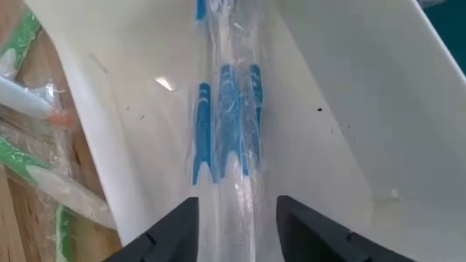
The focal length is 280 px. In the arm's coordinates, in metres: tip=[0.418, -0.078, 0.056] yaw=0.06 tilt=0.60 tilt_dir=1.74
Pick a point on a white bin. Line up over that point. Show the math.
White bin: pixel (356, 152)
Spot straight below the gripper: (242, 209)
Error right in the image ≈ 0.070 m
Error up in the image ≈ 0.036 m
Image right, in the arm's axes = (cos(yaw), sin(yaw)) = (cos(0.06), sin(0.06)) = (0.998, 0.060)
Image up, in the arm's axes = (-sin(yaw), cos(yaw)) = (-0.060, 0.998)
Move = error right * image right + error up * image up = 0.070 * (0.998, 0.060) + 0.036 * (-0.060, 0.998) = (0.068, 0.040) m
New position = tip + move = (0.418, -0.078) + (0.068, 0.040) = (0.486, -0.038) m
Distance to move = sqrt(0.068^2 + 0.040^2) = 0.079 m
Lined up already (within 0.02 m)? 0.079 >= 0.02, so no
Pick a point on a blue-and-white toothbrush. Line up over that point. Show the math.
Blue-and-white toothbrush: pixel (205, 183)
Spot straight below the gripper: (242, 209)
Error right in the image ≈ -0.018 m
Error up in the image ≈ 0.013 m
Image right, in the arm's axes = (cos(yaw), sin(yaw)) = (cos(0.06), sin(0.06)) = (0.998, 0.060)
Image up, in the arm's axes = (-sin(yaw), cos(yaw)) = (-0.060, 0.998)
Move = error right * image right + error up * image up = -0.018 * (0.998, 0.060) + 0.013 * (-0.060, 0.998) = (-0.019, 0.012) m
New position = tip + move = (0.418, -0.078) + (-0.019, 0.012) = (0.399, -0.066) m
Distance to move = sqrt((-0.019)^2 + 0.012^2) = 0.022 m
Lined up already (within 0.02 m)? 0.022 >= 0.02, so no
